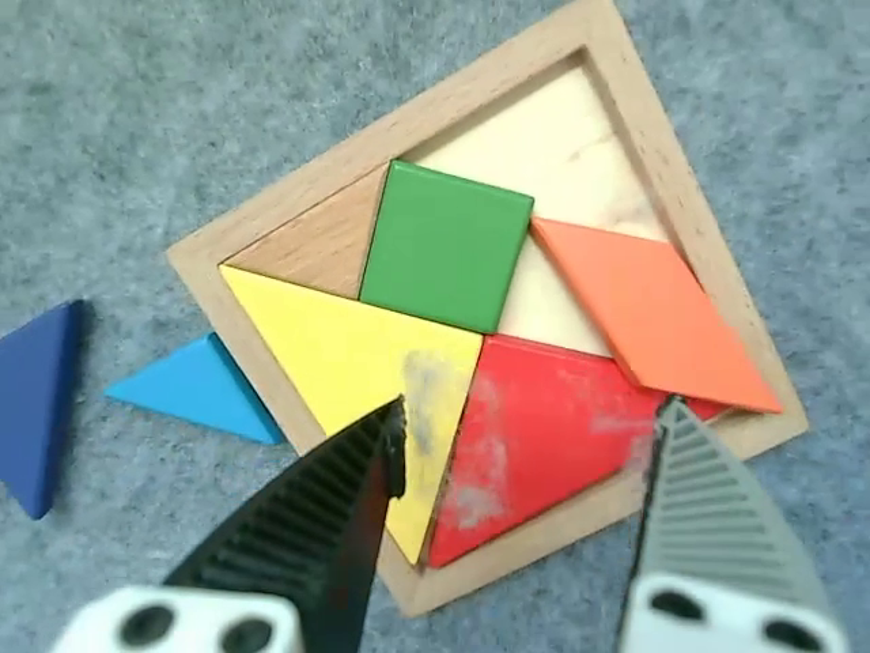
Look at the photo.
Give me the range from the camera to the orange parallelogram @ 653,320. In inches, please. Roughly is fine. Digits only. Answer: 6
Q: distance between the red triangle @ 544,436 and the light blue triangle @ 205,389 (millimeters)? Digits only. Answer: 89
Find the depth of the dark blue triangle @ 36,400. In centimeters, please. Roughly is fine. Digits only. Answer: 16
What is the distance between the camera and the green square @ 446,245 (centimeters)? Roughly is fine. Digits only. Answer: 15
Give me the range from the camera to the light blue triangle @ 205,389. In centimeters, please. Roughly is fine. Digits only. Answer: 16
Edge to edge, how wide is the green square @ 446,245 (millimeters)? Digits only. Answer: 35
